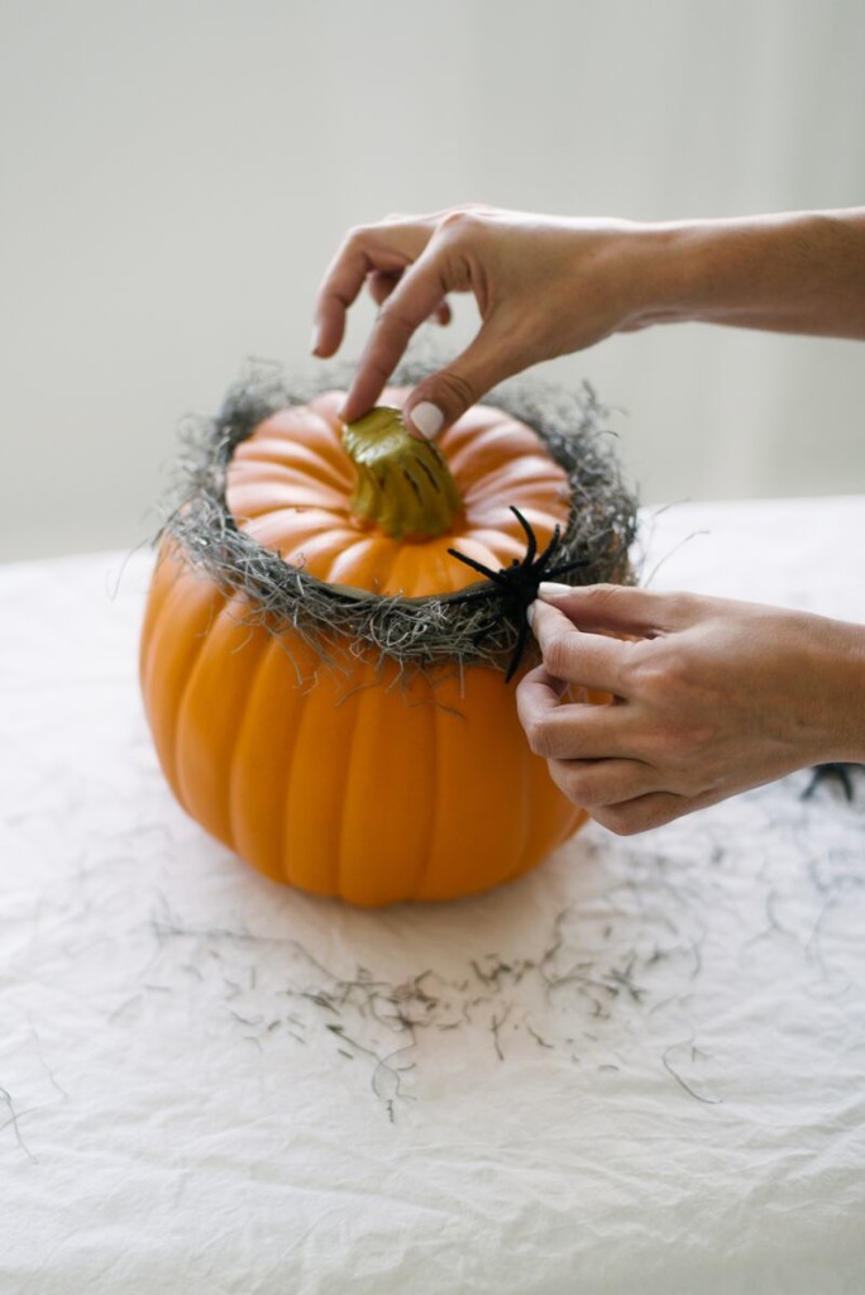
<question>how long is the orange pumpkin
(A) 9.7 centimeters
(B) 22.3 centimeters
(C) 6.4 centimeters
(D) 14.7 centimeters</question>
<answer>B</answer>
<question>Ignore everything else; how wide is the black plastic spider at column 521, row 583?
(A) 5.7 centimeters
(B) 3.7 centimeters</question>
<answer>A</answer>
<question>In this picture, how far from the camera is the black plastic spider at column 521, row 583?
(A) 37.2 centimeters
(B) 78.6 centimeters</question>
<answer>B</answer>
